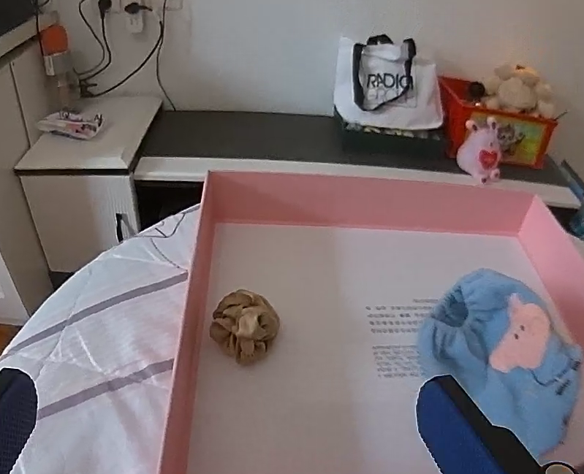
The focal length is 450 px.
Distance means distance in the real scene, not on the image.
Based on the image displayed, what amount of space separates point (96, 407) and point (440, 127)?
1.207 meters

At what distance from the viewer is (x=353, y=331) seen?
31.1cm

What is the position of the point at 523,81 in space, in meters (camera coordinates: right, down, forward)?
(0.683, -0.446, 1.161)

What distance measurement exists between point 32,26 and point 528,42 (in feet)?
4.989

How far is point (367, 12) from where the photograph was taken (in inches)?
48.87

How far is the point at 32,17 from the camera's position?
1.033 metres

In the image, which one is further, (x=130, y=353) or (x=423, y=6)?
(x=423, y=6)

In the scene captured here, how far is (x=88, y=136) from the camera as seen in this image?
1080mm

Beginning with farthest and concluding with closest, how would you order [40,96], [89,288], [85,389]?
[40,96] > [89,288] > [85,389]

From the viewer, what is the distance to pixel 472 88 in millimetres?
1219

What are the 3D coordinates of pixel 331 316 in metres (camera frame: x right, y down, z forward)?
(0.028, 0.055, 0.319)

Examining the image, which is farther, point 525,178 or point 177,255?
point 525,178

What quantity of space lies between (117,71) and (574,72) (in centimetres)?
156.7

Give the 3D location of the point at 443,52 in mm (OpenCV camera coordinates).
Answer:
(492, -578, 1322)

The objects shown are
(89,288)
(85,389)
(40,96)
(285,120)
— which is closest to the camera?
(85,389)

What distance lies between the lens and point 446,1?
4.004ft

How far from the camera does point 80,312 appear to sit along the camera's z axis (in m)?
0.296

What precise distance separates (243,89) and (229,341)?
1.203 m

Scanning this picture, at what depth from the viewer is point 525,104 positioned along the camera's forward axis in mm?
1174

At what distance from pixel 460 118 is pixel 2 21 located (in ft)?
4.030

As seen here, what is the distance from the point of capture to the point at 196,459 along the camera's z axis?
0.233m

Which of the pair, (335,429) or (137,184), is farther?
(137,184)

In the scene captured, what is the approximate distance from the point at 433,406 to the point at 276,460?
170mm
